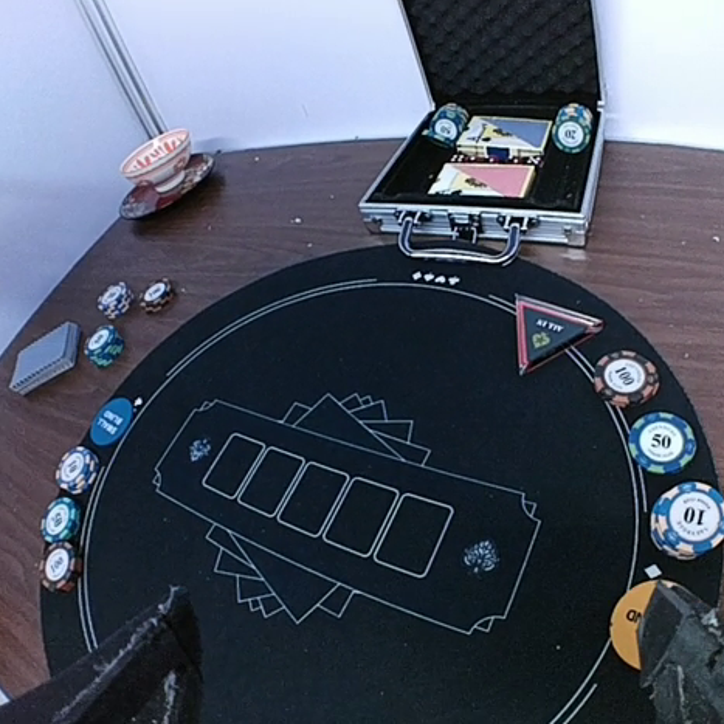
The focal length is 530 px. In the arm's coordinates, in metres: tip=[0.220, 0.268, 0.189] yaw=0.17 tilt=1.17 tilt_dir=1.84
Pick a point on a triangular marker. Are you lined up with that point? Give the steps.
Triangular marker: at (549, 329)
Spot straight below the gripper: (508, 694)
Offset right in the image ≈ 0.053 m
Offset up in the image ≈ 0.230 m
Image right, in the arm's axes = (cos(yaw), sin(yaw)) = (cos(0.17), sin(0.17)) = (0.986, 0.169)
Image up, in the arm's axes = (-sin(yaw), cos(yaw)) = (-0.169, 0.986)
Move = offset right × image right + offset up × image up = 0.053 × (0.986, 0.169) + 0.230 × (-0.169, 0.986) = (0.013, 0.236) m
Goal = tip + move = (0.220, 0.268) + (0.013, 0.236) = (0.233, 0.504) m
Distance to move = √(0.013² + 0.236²) = 0.236 m
Lined up (within 0.02 m)? 0.236 ≥ 0.02, so no
